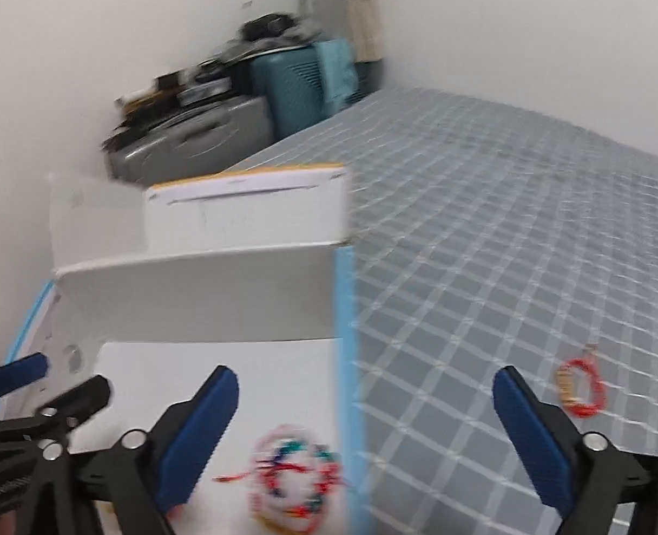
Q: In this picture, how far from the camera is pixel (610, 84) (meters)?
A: 0.592 m
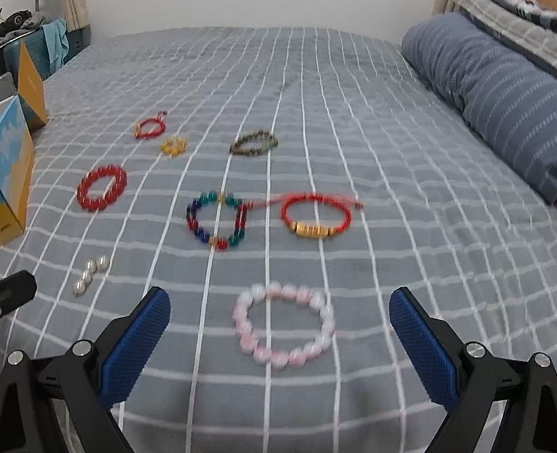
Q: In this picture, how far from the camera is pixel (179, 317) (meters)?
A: 0.194 m
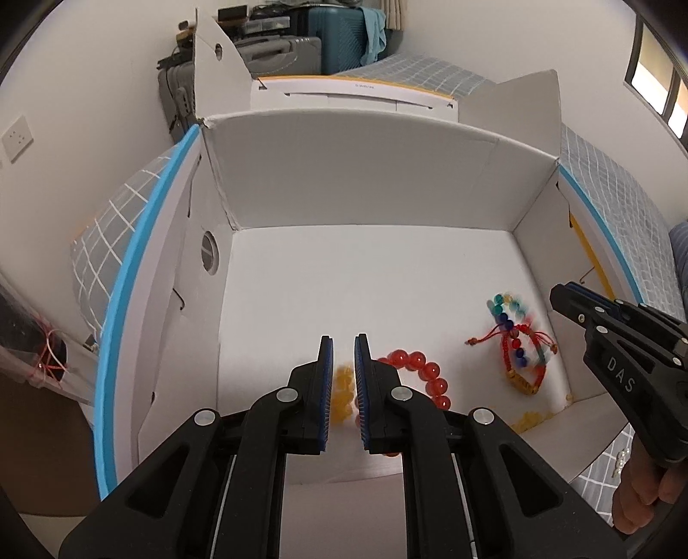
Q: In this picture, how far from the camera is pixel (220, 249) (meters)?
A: 0.206 m
